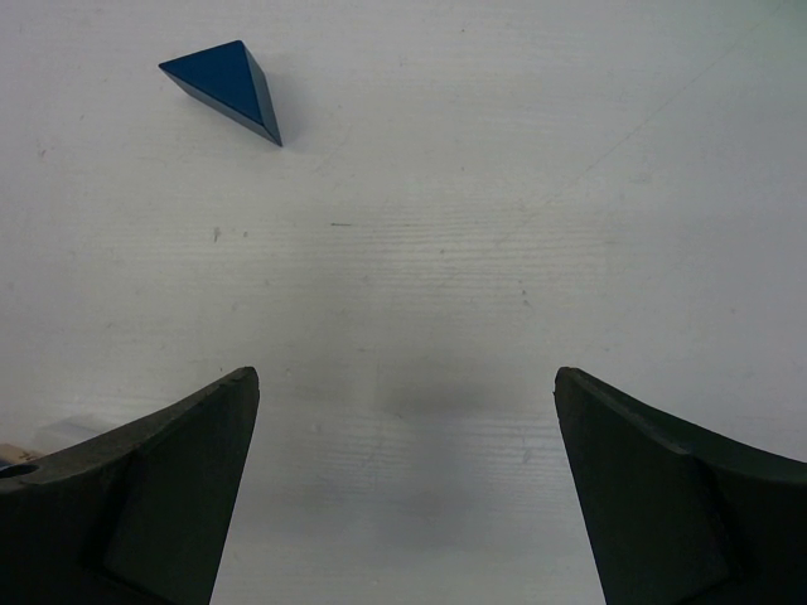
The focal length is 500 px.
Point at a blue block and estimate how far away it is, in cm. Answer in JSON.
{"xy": [222, 76], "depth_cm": 21.8}
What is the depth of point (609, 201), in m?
0.236
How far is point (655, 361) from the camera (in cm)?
23.4
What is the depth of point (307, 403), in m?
0.242
